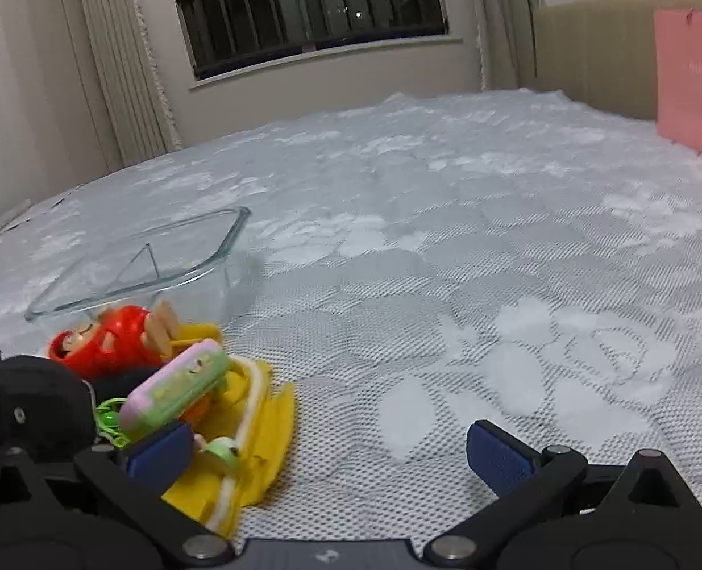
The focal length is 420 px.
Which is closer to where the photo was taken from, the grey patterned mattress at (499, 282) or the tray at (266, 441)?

the tray

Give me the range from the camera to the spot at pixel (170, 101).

1.98 m

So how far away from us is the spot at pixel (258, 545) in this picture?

0.05 m

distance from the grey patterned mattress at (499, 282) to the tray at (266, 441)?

0.19 m

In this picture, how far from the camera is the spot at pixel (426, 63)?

1.99 m

